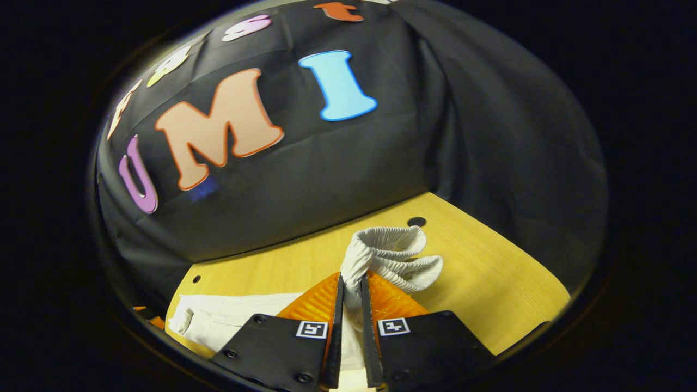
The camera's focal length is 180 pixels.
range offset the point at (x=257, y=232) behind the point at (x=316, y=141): 7.3cm
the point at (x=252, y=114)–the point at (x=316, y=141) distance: 22.1cm
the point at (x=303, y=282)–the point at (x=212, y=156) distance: 48.5cm
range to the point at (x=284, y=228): 57.8cm
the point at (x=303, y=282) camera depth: 38.3cm
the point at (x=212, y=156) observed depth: 39.0cm
